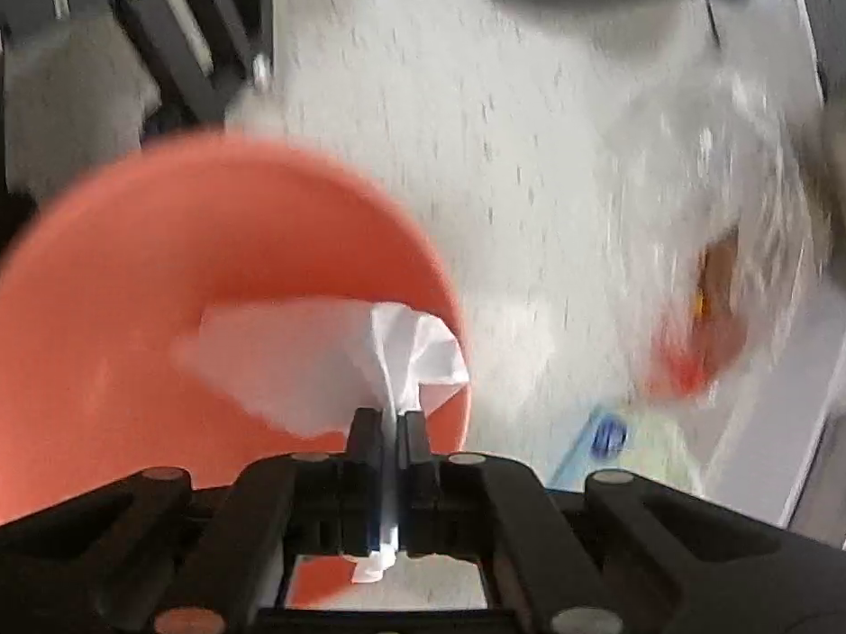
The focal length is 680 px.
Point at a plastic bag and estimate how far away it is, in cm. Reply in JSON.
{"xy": [714, 249], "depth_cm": 41.3}
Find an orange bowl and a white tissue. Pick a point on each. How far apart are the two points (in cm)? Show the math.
Orange bowl: pixel (78, 394), depth ≈ 17.6 cm
White tissue: pixel (298, 362), depth ≈ 15.8 cm
Gap across the image ≈ 6.8 cm
Depth gap = 17.6 - 15.8 = 1.8 cm
Total distance = √(gap across the image² + depth gap²) = √(6.8² + 1.8²) = 7.0 cm
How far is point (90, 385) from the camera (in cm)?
18.1
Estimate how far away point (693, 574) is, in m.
0.06
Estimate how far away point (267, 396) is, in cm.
16.4
